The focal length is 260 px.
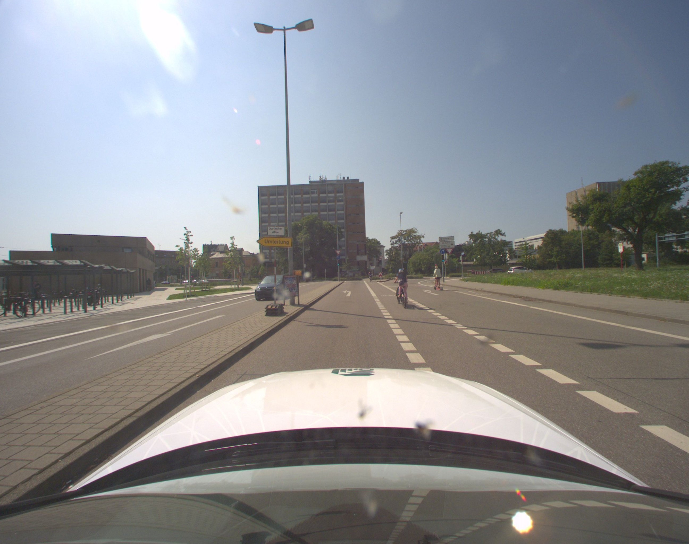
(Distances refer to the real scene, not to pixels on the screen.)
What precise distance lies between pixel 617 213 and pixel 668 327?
2860cm

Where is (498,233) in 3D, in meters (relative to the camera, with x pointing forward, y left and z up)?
(67.25, -38.86, 9.45)

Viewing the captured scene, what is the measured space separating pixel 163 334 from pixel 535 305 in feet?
43.5

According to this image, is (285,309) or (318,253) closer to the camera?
(285,309)

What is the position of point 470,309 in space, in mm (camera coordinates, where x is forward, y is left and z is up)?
(10083, -4760, -1496)

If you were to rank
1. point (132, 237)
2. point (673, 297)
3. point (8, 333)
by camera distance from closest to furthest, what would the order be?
1. point (8, 333)
2. point (673, 297)
3. point (132, 237)

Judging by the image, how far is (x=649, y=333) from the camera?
5.98 m

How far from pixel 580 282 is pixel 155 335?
67.8ft

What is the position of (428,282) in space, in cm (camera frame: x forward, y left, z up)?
(3221, -986, -149)

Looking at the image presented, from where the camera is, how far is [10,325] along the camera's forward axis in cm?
942

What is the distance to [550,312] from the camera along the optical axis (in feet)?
29.6

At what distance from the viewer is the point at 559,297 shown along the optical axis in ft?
40.1

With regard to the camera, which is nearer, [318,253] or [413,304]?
[413,304]

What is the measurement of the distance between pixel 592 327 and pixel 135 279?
3750 cm

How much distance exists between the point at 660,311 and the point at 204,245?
36.8 metres

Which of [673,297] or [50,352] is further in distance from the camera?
[673,297]

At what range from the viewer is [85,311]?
13.5 meters

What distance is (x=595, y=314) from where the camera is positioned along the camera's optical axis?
8611 mm

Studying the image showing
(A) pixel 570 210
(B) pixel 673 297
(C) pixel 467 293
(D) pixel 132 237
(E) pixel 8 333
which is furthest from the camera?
(D) pixel 132 237

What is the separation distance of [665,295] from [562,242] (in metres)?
73.9

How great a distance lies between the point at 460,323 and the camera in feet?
24.4

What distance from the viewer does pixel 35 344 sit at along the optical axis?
648cm

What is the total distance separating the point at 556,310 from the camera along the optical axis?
9392 mm
